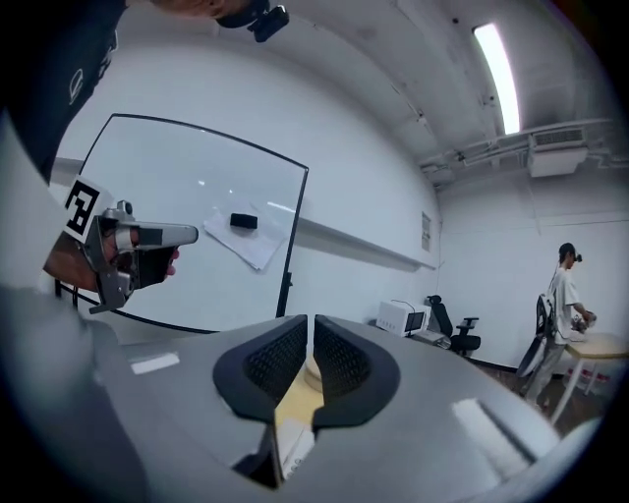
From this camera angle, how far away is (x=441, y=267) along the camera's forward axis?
2134mm

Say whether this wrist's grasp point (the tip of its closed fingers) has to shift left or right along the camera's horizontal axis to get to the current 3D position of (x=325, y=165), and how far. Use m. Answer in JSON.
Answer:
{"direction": "right", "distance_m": 0.094}

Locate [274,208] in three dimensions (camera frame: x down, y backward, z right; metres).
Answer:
(-0.186, -0.676, -0.187)

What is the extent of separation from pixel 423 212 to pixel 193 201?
2.574 metres

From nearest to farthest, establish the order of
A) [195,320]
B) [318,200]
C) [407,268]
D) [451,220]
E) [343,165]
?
[195,320] < [318,200] < [343,165] < [407,268] < [451,220]

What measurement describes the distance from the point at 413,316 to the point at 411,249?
0.894 meters

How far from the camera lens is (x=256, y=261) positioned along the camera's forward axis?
2.054ft

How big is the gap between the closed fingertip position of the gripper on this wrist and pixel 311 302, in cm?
107.2

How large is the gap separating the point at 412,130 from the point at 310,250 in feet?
7.057

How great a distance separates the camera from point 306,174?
0.765 metres

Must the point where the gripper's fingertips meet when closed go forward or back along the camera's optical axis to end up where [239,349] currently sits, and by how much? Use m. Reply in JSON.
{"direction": "back", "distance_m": 0.047}

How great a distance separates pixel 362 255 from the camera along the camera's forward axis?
1401 mm

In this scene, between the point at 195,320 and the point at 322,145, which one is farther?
the point at 322,145

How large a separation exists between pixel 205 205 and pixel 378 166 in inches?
62.11

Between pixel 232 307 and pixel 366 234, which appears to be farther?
pixel 366 234

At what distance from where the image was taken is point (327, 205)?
1.021 metres

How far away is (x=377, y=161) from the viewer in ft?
4.524

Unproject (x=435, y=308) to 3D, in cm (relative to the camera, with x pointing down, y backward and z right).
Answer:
(92.9, -178.8, 185.0)

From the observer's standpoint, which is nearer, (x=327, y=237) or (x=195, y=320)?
(x=195, y=320)

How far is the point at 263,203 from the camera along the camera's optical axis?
651mm

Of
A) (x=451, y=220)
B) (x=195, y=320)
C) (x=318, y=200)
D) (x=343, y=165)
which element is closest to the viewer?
(x=195, y=320)

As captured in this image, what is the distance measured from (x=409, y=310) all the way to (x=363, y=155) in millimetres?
1456

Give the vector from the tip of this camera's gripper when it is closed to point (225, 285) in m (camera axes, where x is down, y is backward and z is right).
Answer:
(0.105, -0.455, -0.367)

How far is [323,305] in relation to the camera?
116.9 cm

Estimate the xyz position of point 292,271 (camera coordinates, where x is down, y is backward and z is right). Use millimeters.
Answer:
(170, -1046, -156)

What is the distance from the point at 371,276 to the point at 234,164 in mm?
1476

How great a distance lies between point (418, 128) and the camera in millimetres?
1414
